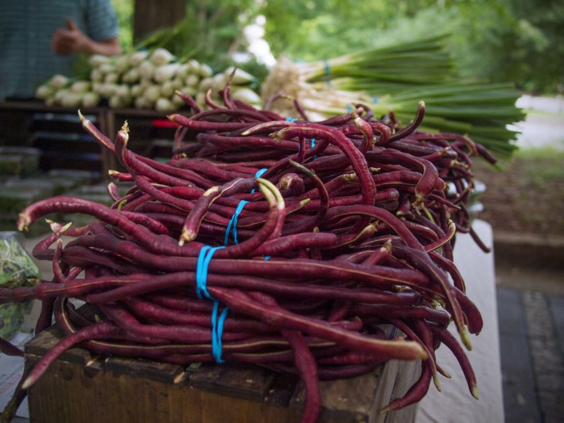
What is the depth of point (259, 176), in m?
1.27
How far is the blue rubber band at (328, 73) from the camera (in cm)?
314.6
